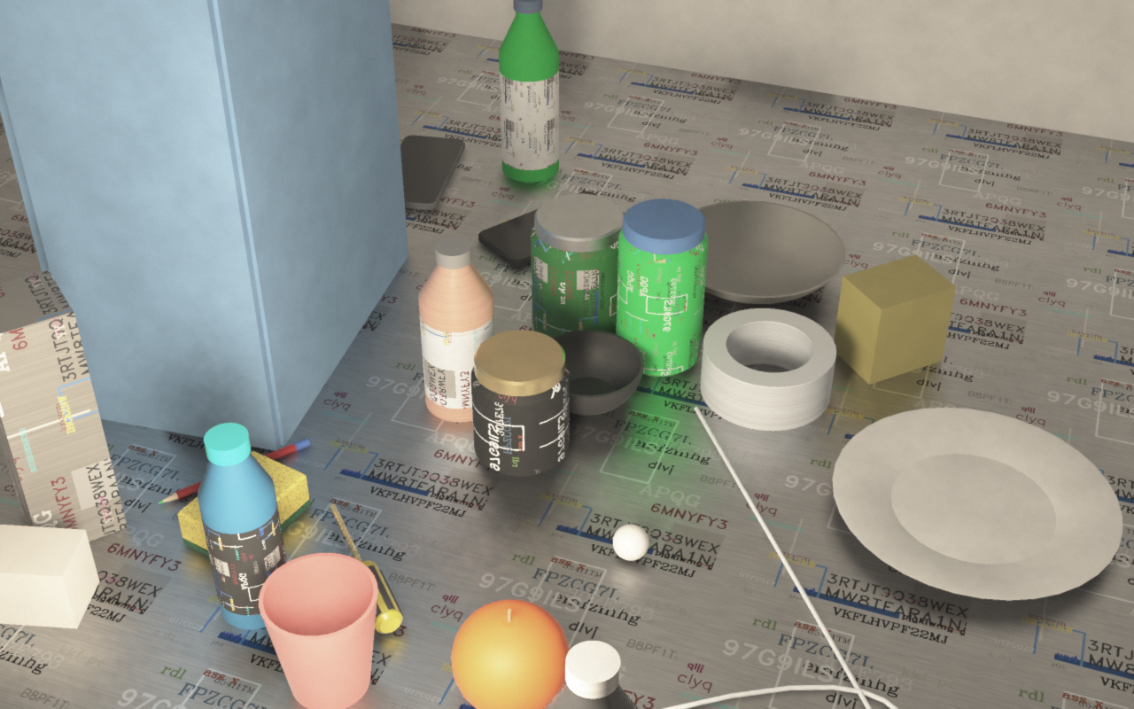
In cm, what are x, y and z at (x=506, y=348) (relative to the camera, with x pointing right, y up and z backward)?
(-4.9, 0.5, -117.4)

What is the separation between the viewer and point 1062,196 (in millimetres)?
1564

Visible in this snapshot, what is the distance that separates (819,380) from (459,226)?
0.459 meters

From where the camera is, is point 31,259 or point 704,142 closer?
point 31,259

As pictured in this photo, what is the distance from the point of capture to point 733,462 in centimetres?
121.4

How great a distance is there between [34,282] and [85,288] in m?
0.118

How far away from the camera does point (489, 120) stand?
1.702 meters

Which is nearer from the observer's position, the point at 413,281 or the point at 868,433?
the point at 868,433

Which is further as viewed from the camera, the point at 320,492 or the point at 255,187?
the point at 320,492

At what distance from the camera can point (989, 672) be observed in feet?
3.386

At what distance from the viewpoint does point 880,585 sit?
110.0 centimetres

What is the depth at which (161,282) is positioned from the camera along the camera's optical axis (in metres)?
1.145

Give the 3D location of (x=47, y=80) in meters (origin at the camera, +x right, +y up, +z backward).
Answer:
(-0.380, 0.201, -1.058)

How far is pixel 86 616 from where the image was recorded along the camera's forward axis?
1.074 metres

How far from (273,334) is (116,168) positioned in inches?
7.06

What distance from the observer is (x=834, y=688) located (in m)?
1.017

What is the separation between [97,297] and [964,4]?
3.329 feet
